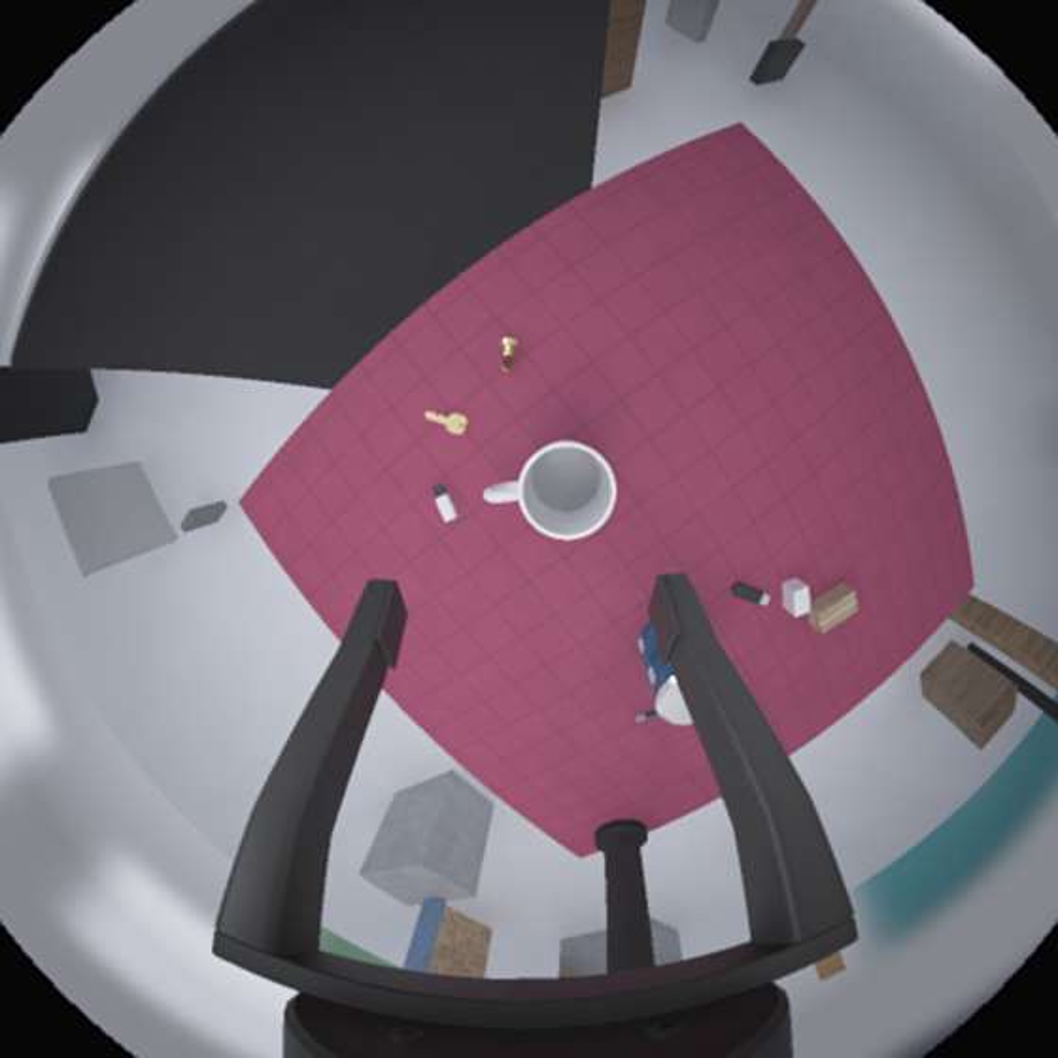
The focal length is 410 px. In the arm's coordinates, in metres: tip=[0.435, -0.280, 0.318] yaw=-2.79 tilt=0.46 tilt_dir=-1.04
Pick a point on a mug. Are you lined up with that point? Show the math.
Mug: at (562, 490)
Going straight down, the gripper lands at: (552, 478)
Gap right in the image ≈ 0.009 m
Gap up in the image ≈ -0.013 m
Image right, in the arm's axes = (cos(yaw), sin(yaw)) = (cos(-2.79), sin(-2.79)) = (-0.939, -0.344)
Image up, in the arm's axes = (-sin(yaw), cos(yaw)) = (0.344, -0.939)
Move = gap right × image right + gap up × image up = 0.009 × (-0.939, -0.344) + (-0.013) × (0.344, -0.939) = (-0.013, 0.009) m
New position = tip + move = (0.435, -0.280) + (-0.013, 0.009) = (0.422, -0.271) m
Length of the move = √((-0.013)² + 0.009²) = 0.016 m
Lined up (within 0.02 m)? 0.016 < 0.02, so yes
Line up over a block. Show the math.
Block: at (796, 596)
Going straight down, the gripper lands at: (552, 478)
Gap right in the image ≈ 0.281 m
Gap up in the image ≈ -0.126 m
Image right, in the arm's axes = (cos(yaw), sin(yaw)) = (cos(-2.79), sin(-2.79)) = (-0.939, -0.344)
Image up, in the arm's axes = (-sin(yaw), cos(yaw)) = (0.344, -0.939)
Move = gap right × image right + gap up × image up = 0.281 × (-0.939, -0.344) + (-0.126) × (0.344, -0.939) = (-0.307, 0.022) m
New position = tip + move = (0.435, -0.280) + (-0.307, 0.022) = (0.128, -0.258) m
Length of the move = √((-0.307)² + 0.022²) = 0.308 m
Lined up before moving (within 0.02 m)? 0.308 ≥ 0.02, so no
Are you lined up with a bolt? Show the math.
Bolt: at (507, 352)
Going straight down, the gripper lands at: (552, 478)
Gap right in the image ≈ -0.043 m
Gap up in the image ≈ 0.129 m
Image right, in the arm's axes = (cos(yaw), sin(yaw)) = (cos(-2.79), sin(-2.79)) = (-0.939, -0.344)
Image up, in the arm's axes = (-sin(yaw), cos(yaw)) = (0.344, -0.939)
Move = gap right × image right + gap up × image up = -0.043 × (-0.939, -0.344) + 0.129 × (0.344, -0.939) = (0.085, -0.106) m
New position = tip + move = (0.435, -0.280) + (0.085, -0.106) = (0.520, -0.386) m
Length of the move = √(0.085² + (-0.106)²) = 0.136 m
Lined up (within 0.02 m)? 0.136 ≥ 0.02, so no
